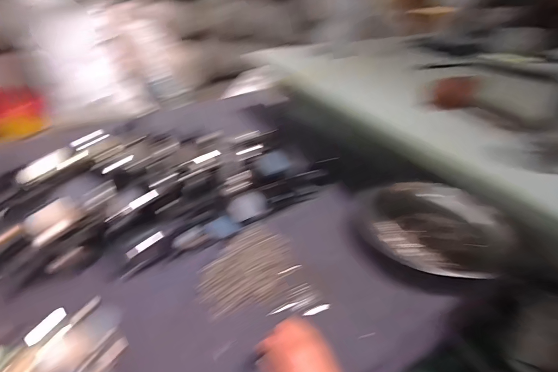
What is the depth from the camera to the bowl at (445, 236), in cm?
60.7
